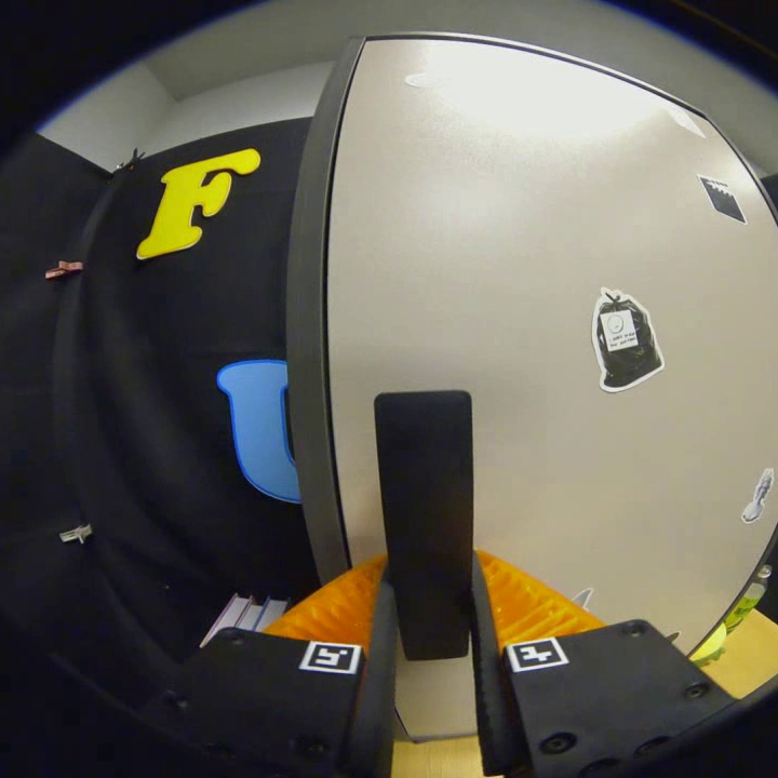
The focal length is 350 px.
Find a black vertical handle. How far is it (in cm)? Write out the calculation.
Pixel: (423, 419)
Edges: (385, 526), (473, 524)
Apparent size = sqrt((473 - 385)^2 + (526 - 524)^2) = 88 px
Physical size ≈ 2.9 cm
Distance from the camera = focal length * physical size / apparent size = 350 * 2.9 / 88 = 11.5 cm
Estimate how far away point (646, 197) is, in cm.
14.1
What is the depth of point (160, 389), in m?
0.530
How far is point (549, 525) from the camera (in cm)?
15.5
